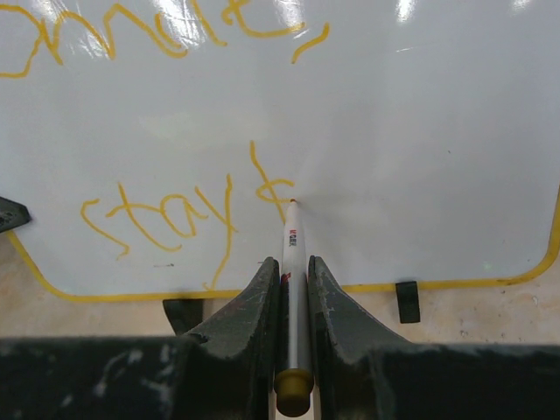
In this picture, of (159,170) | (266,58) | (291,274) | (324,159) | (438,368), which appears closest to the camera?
(438,368)

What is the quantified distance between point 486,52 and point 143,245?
0.746 ft

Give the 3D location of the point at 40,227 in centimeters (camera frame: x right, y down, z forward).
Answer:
(-16.2, 1.2, 26.6)

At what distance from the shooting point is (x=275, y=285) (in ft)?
0.37

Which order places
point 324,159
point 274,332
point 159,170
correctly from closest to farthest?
point 274,332, point 324,159, point 159,170

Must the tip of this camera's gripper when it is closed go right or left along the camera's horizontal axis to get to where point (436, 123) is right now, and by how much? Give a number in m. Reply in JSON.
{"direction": "right", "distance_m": 0.070}

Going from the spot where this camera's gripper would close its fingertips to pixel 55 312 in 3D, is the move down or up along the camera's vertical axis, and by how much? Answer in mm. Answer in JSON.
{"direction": "down", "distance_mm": 65}

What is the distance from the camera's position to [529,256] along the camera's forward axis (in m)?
0.20

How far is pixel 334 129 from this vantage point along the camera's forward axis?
0.19 meters

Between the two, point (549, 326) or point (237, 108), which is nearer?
point (237, 108)

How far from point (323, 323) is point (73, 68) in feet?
0.64

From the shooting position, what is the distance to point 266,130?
0.20 metres

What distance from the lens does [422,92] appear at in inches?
6.89

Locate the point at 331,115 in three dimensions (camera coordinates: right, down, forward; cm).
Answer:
(2.6, -4.8, 19.0)

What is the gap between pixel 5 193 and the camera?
25.6cm

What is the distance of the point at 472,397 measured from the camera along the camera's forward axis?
30mm

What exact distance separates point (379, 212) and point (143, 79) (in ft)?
0.47

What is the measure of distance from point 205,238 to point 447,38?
6.91 inches

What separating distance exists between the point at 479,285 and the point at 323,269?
148 millimetres

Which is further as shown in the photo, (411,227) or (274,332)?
(411,227)

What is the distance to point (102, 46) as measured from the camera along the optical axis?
195 mm

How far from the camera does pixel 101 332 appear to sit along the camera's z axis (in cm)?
30.8

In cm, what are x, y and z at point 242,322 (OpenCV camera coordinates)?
(-0.8, 2.5, 8.4)

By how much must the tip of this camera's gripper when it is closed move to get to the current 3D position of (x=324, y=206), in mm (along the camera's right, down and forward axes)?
(19, -24, 68)

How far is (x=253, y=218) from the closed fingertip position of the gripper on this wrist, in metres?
0.09

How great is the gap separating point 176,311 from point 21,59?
0.564ft

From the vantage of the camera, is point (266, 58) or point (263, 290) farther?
point (266, 58)
